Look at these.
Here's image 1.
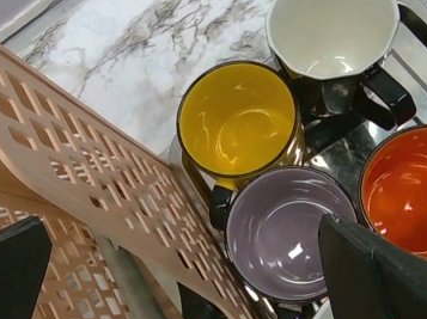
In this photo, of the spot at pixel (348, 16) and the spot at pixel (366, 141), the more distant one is the spot at pixel (366, 141).
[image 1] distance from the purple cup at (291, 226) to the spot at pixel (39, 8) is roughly 372 mm
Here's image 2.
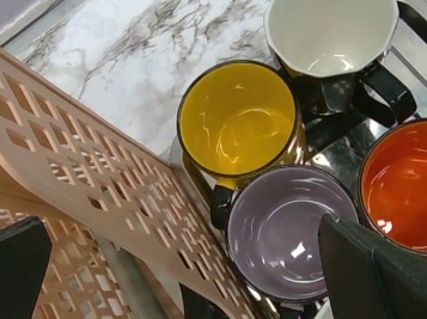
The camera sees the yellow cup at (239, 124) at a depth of 411 mm.
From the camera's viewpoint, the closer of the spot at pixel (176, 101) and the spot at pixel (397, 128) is the spot at pixel (397, 128).
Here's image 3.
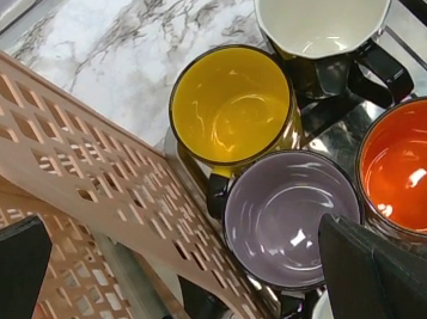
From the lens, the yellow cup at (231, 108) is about 402 mm away.
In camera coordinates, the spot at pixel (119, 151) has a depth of 295 mm.
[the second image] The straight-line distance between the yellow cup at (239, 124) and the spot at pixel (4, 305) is 312 mm.
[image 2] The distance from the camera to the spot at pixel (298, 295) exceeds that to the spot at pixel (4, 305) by 185 mm.
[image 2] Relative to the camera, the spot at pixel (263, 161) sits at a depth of 400 mm.
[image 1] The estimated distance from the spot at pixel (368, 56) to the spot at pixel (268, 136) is 126 mm.
